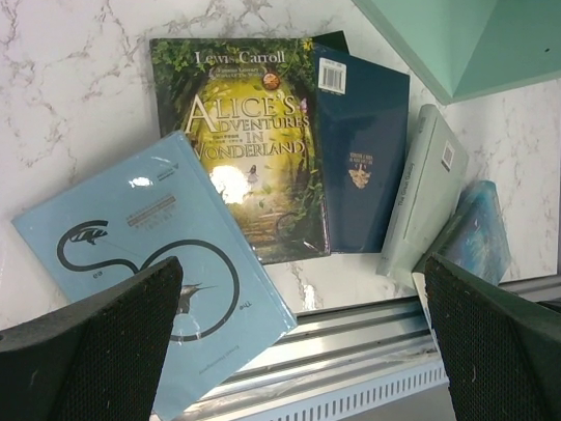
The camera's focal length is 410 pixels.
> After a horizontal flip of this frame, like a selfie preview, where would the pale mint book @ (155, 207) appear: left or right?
right
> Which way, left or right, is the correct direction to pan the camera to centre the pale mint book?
left
